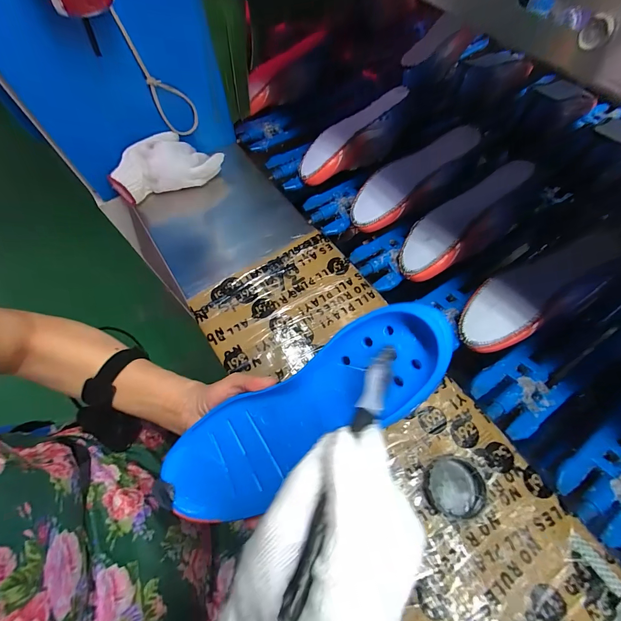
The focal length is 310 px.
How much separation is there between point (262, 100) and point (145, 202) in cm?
34.8

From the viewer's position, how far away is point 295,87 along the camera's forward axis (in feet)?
2.33

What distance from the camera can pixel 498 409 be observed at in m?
0.42

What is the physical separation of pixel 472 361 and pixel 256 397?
0.34 m

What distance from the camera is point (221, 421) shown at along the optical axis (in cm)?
29.7

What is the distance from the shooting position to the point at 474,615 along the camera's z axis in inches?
12.18

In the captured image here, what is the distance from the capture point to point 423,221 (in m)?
0.53

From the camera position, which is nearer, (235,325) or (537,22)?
(235,325)

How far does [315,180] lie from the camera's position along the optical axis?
0.59m

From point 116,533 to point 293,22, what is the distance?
89.4 centimetres

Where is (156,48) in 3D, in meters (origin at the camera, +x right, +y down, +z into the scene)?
(-0.278, -0.475, 0.569)

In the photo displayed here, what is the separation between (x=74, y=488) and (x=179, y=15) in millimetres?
671

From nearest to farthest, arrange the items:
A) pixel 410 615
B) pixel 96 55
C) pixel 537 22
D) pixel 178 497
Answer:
pixel 178 497 → pixel 410 615 → pixel 96 55 → pixel 537 22

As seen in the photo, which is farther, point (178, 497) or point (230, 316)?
point (230, 316)

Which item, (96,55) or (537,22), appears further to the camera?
(537,22)

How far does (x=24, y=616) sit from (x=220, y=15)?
0.73m

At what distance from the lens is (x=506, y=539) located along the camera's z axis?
338 mm

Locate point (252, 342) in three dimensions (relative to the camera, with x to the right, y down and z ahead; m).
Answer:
(-0.081, 0.045, 0.441)

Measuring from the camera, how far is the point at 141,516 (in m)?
0.30

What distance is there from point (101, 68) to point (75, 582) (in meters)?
0.59

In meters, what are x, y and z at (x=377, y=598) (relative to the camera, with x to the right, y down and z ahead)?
(0.033, 0.142, 0.155)

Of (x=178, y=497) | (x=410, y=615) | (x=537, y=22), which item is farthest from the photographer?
(x=537, y=22)

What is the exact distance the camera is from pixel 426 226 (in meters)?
0.52
